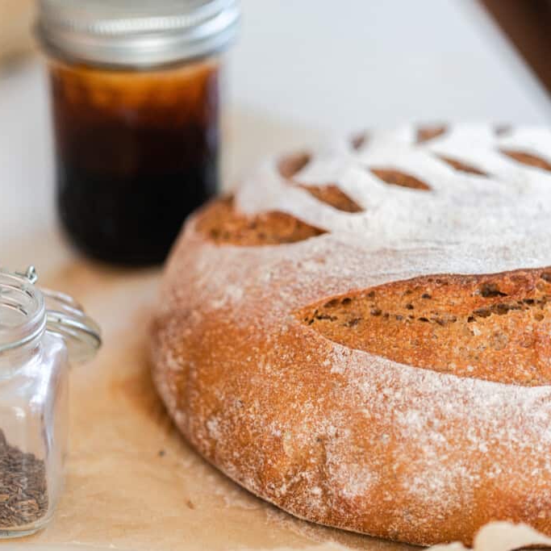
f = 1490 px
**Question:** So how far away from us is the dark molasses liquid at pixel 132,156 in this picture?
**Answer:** 52.5 centimetres

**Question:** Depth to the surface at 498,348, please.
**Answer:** 42.0 centimetres

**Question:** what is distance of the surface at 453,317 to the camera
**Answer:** 42.7 centimetres

